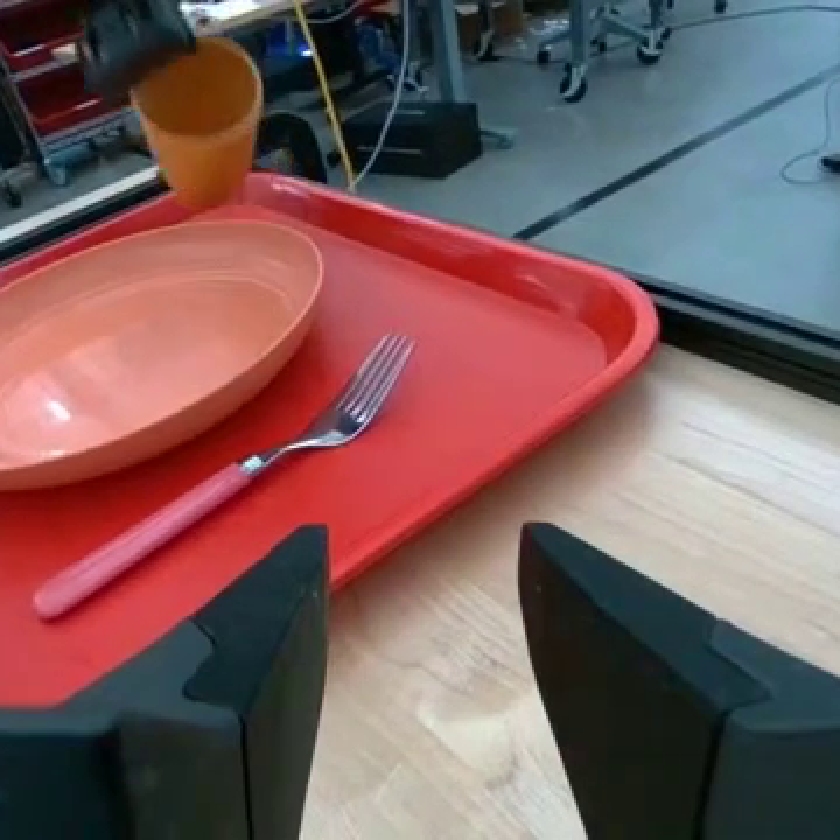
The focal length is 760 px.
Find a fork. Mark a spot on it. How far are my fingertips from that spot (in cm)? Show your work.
Where the fingertips would meet: pixel (421, 553), depth ≈ 10.9 cm
Fork: pixel (348, 416), depth ≈ 34.3 cm
Forward = object depth − fingertip depth = 34.3 − 10.9 = 23.4 cm
Right of the fingertips ≈ -1.0 cm
Down from the fingertips ≈ -2.2 cm
Distance = √(forward² + right² + down²) = √(23.4² + (-1.0)² + (-2.2)²) = 23.5 cm
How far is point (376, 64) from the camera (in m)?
3.672
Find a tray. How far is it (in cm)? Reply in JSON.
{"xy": [528, 323], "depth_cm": 37.9}
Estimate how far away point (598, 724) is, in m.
0.079
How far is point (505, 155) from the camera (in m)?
3.004
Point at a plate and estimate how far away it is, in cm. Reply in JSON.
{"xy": [115, 351], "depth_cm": 44.8}
